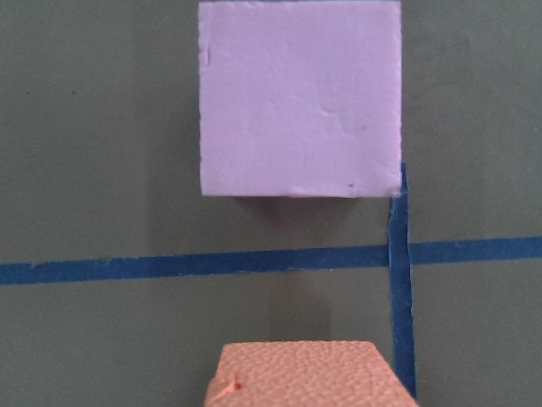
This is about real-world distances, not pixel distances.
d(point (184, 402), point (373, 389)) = 4 inches
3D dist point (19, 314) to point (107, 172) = 3 inches
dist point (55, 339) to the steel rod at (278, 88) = Not in view
